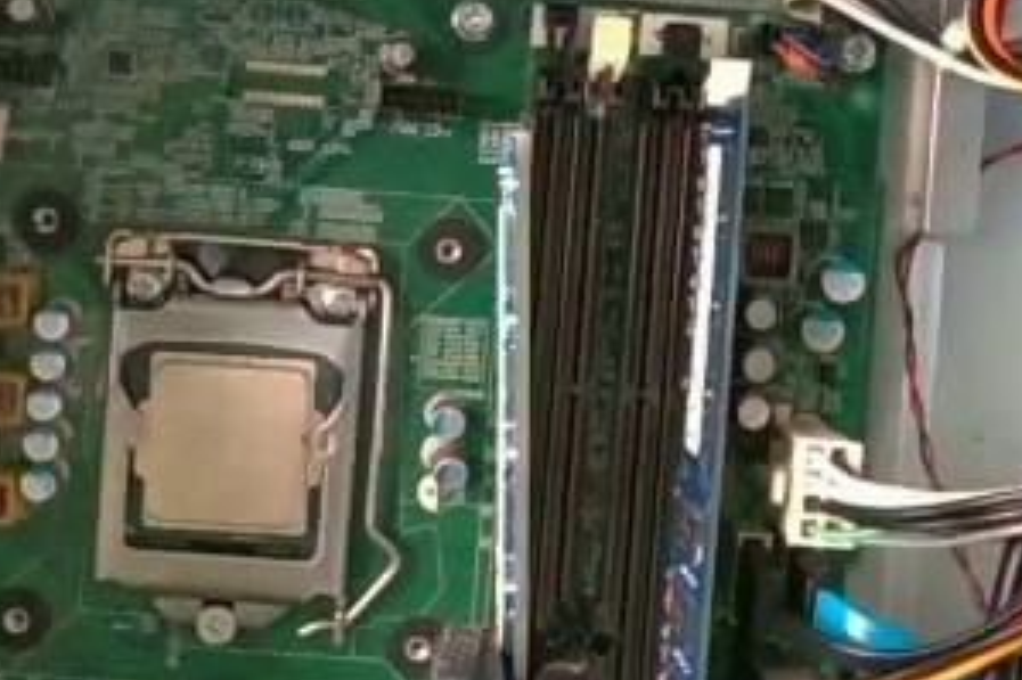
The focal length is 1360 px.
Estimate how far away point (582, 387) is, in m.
0.251
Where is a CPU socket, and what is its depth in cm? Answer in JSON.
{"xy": [251, 343], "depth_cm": 25.0}
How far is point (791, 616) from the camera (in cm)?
23.2
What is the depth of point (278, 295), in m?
0.253
